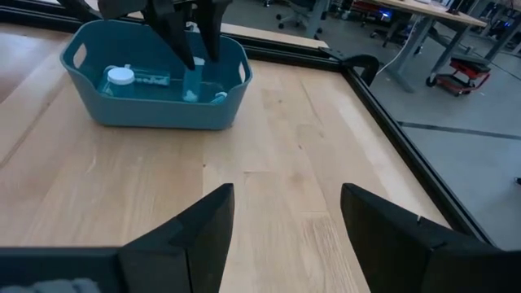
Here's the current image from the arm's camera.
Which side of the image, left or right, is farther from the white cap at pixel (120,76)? right
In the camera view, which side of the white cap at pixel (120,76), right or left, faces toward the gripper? right
